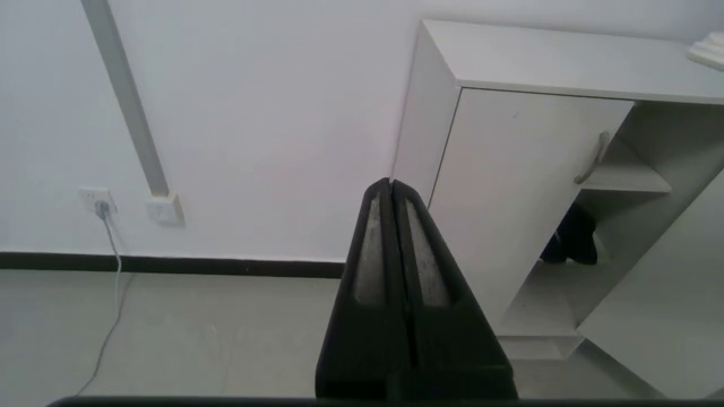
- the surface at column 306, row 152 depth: 852 millimetres
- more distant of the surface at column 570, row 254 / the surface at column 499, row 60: the surface at column 570, row 254
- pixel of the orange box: no orange box in view
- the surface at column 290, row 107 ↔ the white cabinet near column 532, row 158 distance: 488 millimetres
